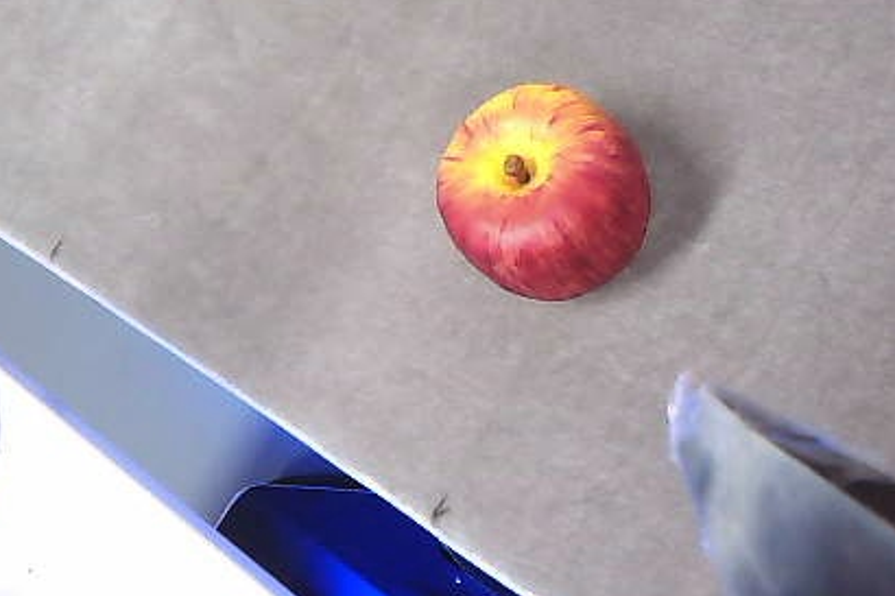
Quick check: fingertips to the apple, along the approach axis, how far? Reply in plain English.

Roughly 18.9 centimeters.

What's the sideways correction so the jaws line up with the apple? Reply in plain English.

Close to 6.5 centimeters to the right.

